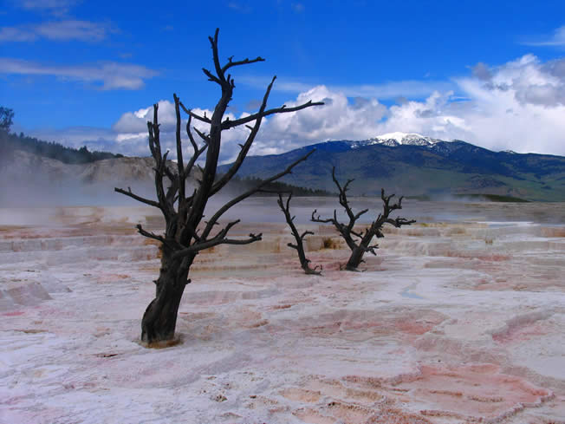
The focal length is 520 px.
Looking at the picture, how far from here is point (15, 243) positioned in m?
14.8

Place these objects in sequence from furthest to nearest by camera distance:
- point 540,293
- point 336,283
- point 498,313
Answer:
point 336,283, point 540,293, point 498,313

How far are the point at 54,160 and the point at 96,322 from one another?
56.0 m

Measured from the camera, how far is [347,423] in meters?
3.54

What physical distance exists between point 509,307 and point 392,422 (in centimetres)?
487

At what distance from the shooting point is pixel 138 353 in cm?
509

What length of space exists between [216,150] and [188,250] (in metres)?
1.18

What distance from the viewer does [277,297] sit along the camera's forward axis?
927 cm

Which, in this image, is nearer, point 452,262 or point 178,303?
point 178,303

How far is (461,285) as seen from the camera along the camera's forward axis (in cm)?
1064

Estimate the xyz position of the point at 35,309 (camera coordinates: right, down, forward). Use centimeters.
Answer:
(-358, 142, 754)

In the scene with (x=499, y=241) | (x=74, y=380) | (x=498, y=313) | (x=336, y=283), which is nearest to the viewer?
(x=74, y=380)

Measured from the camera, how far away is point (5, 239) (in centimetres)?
1581

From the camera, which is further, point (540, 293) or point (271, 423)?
point (540, 293)

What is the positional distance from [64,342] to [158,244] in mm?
11173

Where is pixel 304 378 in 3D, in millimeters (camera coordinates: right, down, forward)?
(191, 1438, 4496)

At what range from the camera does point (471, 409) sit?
389 cm

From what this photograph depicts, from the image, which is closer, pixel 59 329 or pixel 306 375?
pixel 306 375

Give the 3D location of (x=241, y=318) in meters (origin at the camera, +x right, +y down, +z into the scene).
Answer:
(-0.57, 1.49, 7.26)

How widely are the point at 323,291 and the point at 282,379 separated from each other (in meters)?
5.62

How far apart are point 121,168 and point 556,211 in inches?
1796

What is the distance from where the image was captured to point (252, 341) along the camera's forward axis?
5895mm

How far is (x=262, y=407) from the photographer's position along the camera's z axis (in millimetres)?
3781
